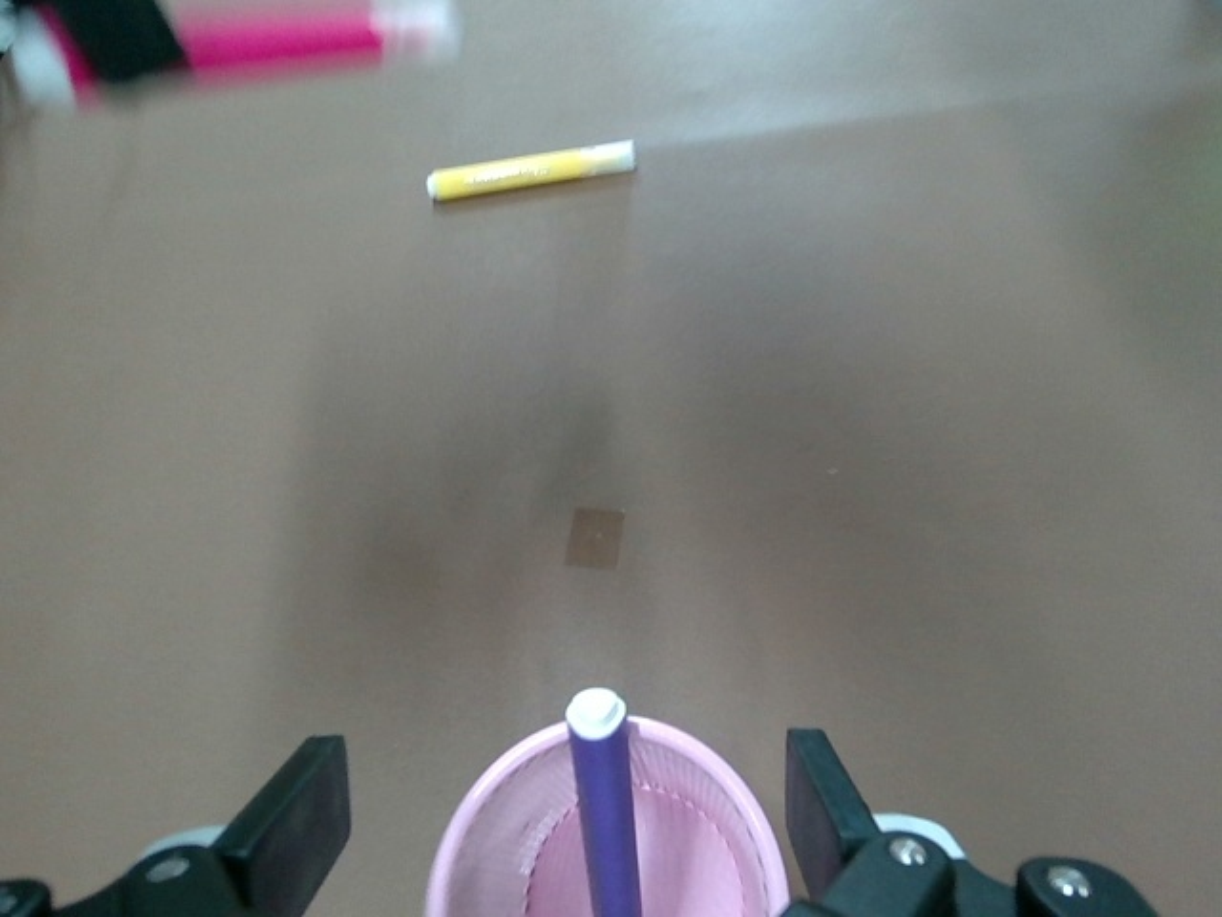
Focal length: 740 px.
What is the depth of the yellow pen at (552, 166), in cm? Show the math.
Real span ≈ 13.8 cm
Opposite edges: (426, 187), (634, 154)
Span in pixels = √((634 - 426)² + (187 - 154)²) = 211 px
Depth = focal length × real span / span in pixels = 740 × 13.8 / 211 = 48.4 cm
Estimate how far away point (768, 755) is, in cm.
29.1
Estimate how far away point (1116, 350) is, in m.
0.378
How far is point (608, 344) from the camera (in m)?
0.409
